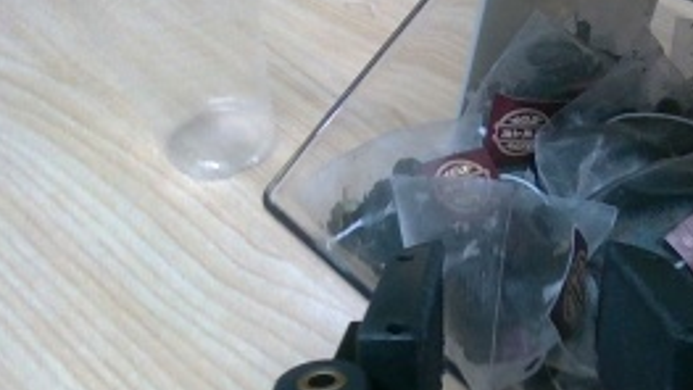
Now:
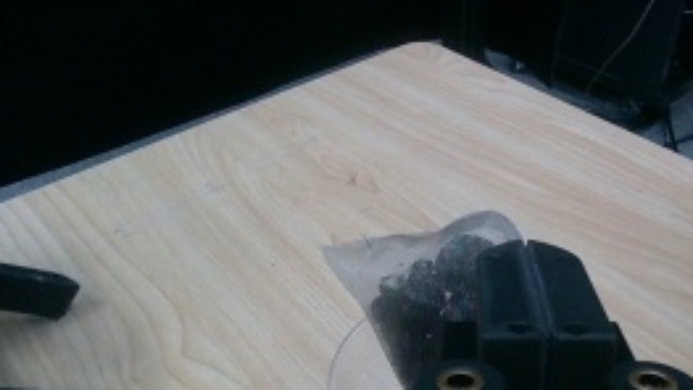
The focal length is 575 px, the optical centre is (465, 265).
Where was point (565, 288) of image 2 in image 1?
on the gripper
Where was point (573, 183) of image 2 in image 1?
out of view
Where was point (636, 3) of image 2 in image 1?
out of view
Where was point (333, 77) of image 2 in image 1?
out of view
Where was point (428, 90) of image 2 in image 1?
out of view
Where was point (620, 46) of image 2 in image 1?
out of view
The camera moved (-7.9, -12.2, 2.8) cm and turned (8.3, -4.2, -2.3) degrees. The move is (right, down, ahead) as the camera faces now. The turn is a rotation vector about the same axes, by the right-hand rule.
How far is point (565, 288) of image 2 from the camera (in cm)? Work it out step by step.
Match in image 1: it moves with the camera, so can't triangulate
Estimated depth ≈ 9.5 cm
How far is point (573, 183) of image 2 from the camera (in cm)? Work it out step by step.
Match in image 1: out of view, so can't triangulate
Estimated depth ≈ 41.3 cm
